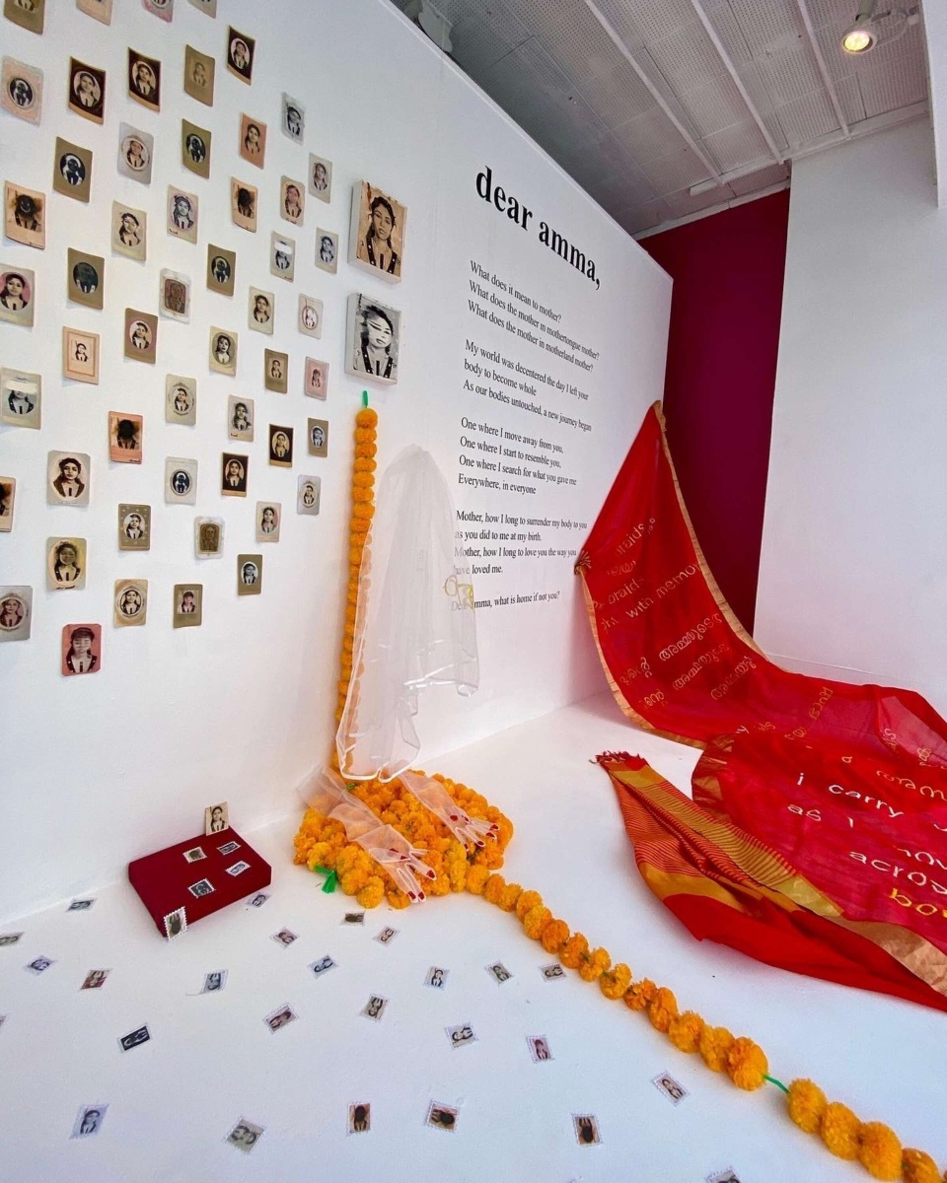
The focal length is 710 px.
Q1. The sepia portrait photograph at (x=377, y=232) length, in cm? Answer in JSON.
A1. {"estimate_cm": 27.0}

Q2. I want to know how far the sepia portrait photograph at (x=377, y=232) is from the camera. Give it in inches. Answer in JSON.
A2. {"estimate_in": 73.0}

